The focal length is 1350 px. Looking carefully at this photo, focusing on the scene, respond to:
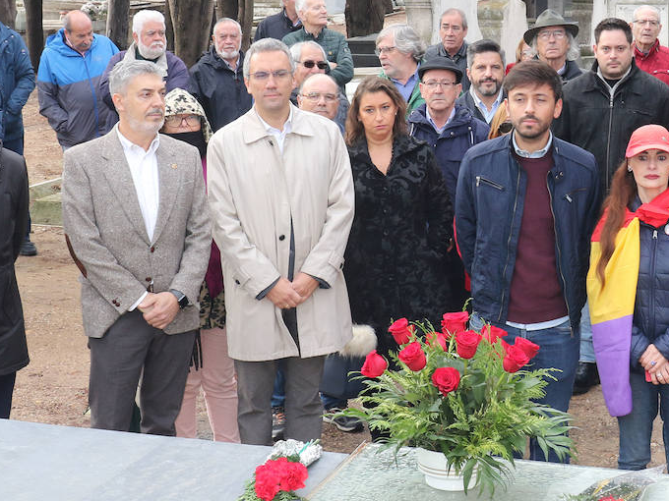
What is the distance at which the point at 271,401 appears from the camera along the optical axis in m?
5.85

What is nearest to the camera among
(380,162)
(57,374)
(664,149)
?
(664,149)

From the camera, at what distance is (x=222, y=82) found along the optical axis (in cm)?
834

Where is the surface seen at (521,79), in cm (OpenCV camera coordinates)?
(75, -69, 537)

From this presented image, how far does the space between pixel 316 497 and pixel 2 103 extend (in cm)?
625

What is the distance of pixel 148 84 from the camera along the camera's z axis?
543 centimetres

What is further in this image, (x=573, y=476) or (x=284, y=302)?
(x=284, y=302)

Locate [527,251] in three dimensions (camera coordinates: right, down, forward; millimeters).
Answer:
(782, 7, 5430)

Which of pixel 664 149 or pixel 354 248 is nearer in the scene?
pixel 664 149

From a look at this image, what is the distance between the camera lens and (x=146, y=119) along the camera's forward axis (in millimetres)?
5446

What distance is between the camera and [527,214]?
543 centimetres

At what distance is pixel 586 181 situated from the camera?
542cm

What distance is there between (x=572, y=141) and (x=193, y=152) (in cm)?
228

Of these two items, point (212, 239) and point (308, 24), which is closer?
point (212, 239)

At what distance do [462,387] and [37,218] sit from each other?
813 cm

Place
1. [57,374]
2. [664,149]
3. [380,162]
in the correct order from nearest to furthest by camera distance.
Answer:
[664,149] < [380,162] < [57,374]

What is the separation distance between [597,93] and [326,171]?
190 cm

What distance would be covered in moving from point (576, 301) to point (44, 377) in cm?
377

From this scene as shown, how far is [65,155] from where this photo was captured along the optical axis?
219 inches

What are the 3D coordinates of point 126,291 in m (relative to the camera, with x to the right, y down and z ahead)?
(-0.82, 0.16, 5.45)

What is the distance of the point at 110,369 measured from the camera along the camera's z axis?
5.57 meters

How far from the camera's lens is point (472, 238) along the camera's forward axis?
5.66 meters

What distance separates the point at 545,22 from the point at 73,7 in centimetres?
2231
